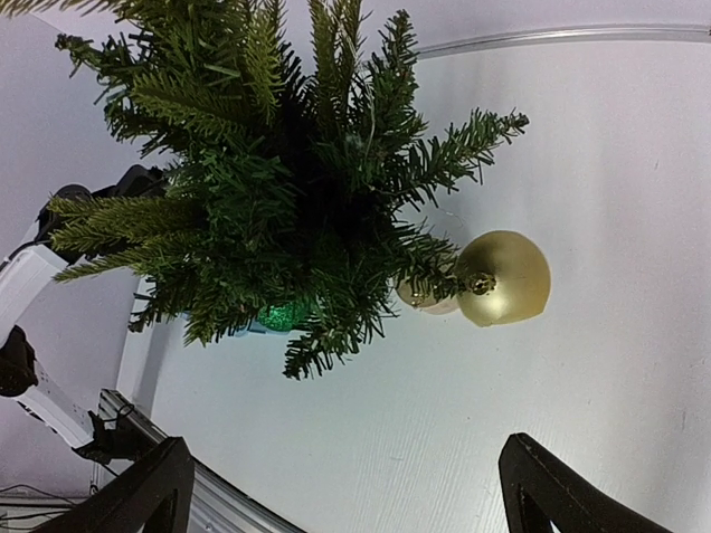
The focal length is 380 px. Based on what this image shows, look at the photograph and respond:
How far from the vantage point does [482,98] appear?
0.460 metres

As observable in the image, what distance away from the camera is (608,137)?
0.357 metres

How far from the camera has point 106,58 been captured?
119mm

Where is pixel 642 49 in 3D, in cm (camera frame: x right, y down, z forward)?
(37.6, -28.2, 34.8)

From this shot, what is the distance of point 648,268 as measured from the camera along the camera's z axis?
0.305m

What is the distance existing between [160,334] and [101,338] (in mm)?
200

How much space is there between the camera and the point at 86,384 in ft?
2.348

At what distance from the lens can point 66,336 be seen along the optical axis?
0.678 metres

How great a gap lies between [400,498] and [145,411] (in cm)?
57.4

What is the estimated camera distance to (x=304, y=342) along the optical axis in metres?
0.193

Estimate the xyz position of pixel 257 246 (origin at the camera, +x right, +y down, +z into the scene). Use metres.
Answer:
(-0.037, -0.008, 0.142)

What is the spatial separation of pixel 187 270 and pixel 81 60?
110 mm

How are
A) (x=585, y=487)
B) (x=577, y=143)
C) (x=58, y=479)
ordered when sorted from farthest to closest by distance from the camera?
(x=58, y=479), (x=577, y=143), (x=585, y=487)

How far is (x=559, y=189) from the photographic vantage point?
37.8cm

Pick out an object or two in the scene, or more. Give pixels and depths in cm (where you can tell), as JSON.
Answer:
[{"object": "white table", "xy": [580, 165], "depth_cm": 37.0}, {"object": "tree", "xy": [278, 165]}, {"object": "gold ball", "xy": [502, 277]}]

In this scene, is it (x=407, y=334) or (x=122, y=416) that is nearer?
(x=407, y=334)

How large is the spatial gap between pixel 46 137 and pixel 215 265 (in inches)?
31.54

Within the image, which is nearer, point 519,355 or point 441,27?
point 519,355
